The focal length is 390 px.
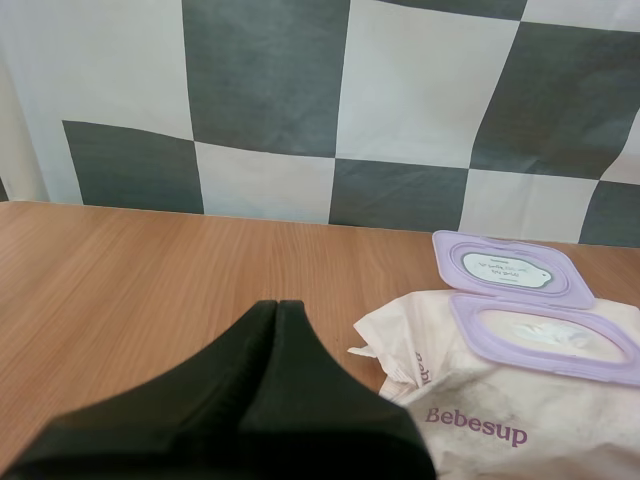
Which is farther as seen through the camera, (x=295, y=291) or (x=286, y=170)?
(x=286, y=170)

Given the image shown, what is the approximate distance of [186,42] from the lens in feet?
1.23

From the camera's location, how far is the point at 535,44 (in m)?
0.36

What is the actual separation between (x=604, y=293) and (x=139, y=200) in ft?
1.73

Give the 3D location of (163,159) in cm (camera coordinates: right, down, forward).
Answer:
(-18.4, -8.9, 43.5)

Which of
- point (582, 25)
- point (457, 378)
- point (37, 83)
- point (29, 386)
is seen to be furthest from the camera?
point (37, 83)

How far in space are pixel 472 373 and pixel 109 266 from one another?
1.084 feet

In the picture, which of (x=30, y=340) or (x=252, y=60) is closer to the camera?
(x=30, y=340)

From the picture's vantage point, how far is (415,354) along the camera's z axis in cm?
23.8

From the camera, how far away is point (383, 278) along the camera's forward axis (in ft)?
1.30

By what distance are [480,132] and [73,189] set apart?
473 millimetres

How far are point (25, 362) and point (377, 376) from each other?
24.8 cm

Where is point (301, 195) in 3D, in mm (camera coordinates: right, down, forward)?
(-30, -50, 450)

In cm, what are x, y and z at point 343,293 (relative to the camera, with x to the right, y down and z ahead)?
(1.5, 5.2, 37.1)

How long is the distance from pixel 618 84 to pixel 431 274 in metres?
0.27

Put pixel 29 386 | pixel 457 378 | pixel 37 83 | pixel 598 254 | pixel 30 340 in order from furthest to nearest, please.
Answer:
pixel 598 254 > pixel 37 83 > pixel 30 340 > pixel 29 386 > pixel 457 378

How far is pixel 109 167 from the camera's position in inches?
17.41

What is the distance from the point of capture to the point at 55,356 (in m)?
0.27

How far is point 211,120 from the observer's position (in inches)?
16.19

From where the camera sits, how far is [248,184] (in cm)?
44.6

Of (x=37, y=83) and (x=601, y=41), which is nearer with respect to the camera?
(x=601, y=41)

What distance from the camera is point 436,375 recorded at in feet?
0.70

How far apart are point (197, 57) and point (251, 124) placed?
0.08m
